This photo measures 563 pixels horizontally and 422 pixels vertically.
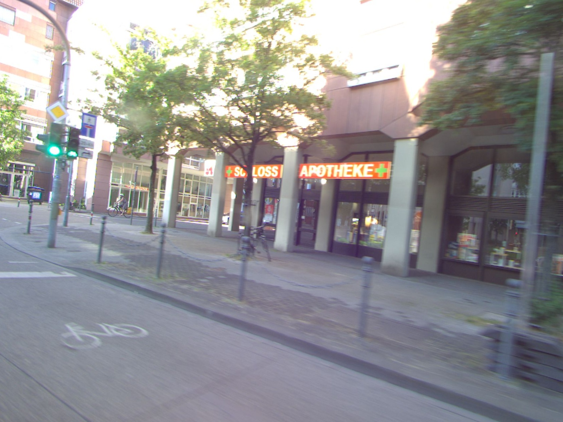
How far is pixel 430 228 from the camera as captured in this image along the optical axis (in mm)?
12727

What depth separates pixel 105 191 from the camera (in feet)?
100

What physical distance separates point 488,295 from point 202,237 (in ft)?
40.2

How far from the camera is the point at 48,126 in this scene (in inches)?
1554

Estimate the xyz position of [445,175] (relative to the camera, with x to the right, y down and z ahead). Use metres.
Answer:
(5.97, -1.24, 12.55)

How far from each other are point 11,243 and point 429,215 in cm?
1313

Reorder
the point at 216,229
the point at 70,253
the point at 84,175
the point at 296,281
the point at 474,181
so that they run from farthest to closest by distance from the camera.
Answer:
the point at 84,175 > the point at 474,181 > the point at 216,229 > the point at 70,253 > the point at 296,281

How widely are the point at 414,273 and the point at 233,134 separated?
297 inches

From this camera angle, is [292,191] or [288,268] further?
[292,191]

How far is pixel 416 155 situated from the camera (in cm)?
1060

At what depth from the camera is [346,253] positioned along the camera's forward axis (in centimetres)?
1538

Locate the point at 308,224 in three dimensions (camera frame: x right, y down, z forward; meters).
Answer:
(1.37, 0.64, 17.21)

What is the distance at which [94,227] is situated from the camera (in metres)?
16.9

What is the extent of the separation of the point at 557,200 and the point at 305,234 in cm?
1212

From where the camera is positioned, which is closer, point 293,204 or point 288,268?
point 288,268

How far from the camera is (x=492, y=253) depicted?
11724mm

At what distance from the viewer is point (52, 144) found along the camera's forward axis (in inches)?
1570

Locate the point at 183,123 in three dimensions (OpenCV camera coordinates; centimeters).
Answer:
(-293, -254, 1060)

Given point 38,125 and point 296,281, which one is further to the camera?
point 38,125

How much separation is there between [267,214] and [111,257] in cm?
1106

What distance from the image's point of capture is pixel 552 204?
565cm

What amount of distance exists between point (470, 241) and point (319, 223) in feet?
21.4

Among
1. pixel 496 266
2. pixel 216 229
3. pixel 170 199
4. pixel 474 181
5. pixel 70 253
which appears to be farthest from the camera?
pixel 170 199
